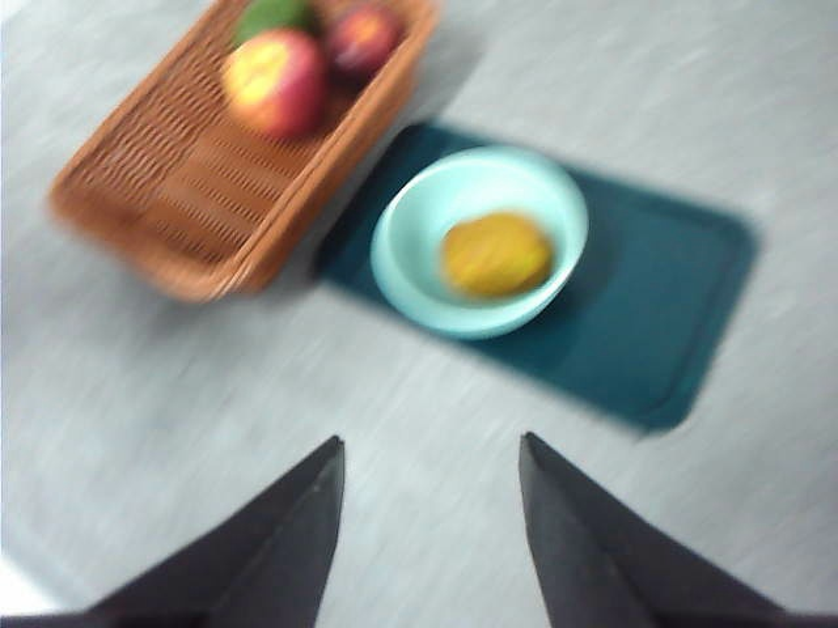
> How far into the scene is the mint-teal bowl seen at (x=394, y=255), counting from the camera?
36.6 cm
> Tell me the sideways distance I'd have to cover to line up with the brown-yellow fruit.
Right: 3.9 cm
> what is distance of the brown-yellow fruit to the camera
34.8 cm
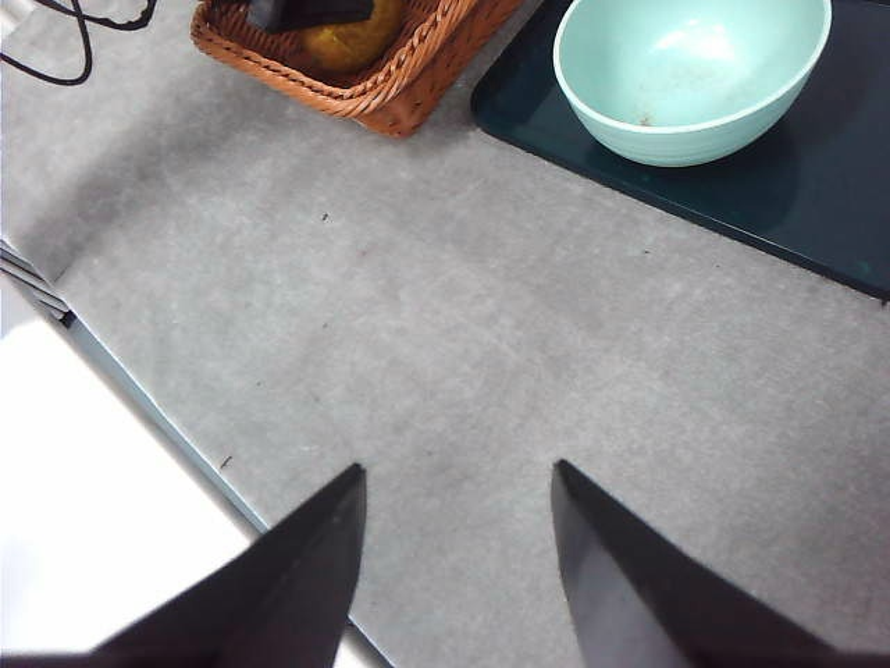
> How far into the scene is the bowl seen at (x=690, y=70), counting from the camera?
34.5 cm
> Tell me the sideways distance I'd have to cover to line up with the bowl.
Right: 12.8 cm
